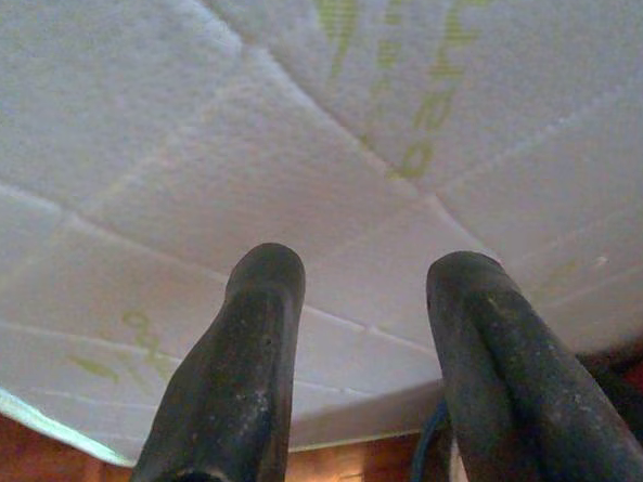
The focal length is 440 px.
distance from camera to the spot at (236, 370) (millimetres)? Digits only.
60

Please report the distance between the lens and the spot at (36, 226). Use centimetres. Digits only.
18.3

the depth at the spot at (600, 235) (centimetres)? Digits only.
26.2

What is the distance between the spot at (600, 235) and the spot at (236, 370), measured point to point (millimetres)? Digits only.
272

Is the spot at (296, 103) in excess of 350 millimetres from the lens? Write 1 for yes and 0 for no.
0

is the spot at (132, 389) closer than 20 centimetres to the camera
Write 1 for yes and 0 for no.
0

